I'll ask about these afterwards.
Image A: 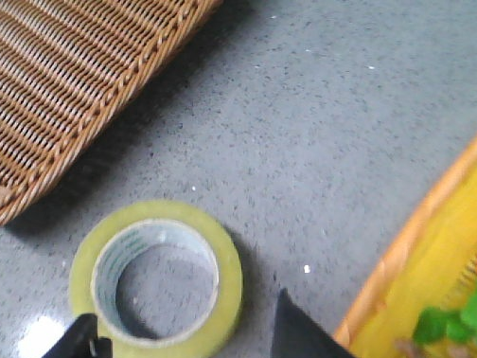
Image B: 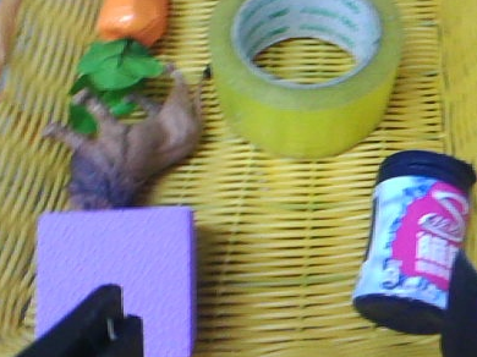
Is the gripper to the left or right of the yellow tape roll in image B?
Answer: left
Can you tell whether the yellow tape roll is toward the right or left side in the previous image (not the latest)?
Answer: left
